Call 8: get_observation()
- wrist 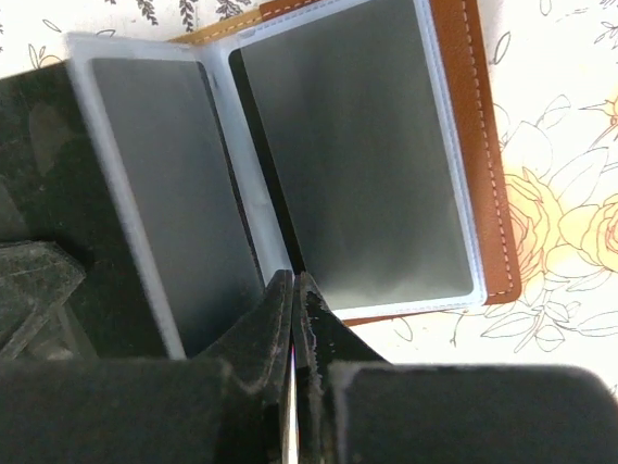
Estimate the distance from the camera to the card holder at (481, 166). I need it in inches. Somewhere near 5.4 in.
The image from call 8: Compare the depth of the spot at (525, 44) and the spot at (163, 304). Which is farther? The spot at (525, 44) sits farther back.
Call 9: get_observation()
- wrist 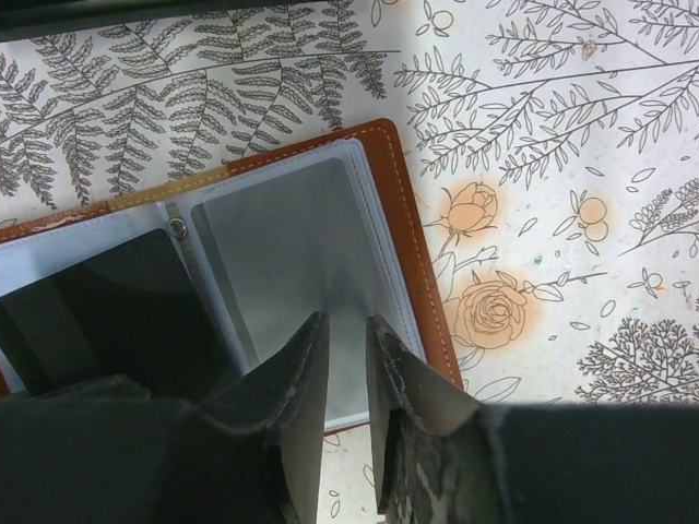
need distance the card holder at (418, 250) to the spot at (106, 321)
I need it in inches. Best guess: 4.1 in.
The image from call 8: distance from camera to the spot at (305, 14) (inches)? 5.2 in or so.
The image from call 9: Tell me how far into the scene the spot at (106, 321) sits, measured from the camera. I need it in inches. It's 5.7 in away.
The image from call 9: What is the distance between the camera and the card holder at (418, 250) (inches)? 6.6 in or so.
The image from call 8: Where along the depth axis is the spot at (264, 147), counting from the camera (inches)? Approximately 5.7 in.
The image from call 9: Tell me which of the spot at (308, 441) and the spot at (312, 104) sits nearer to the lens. The spot at (308, 441) is in front.
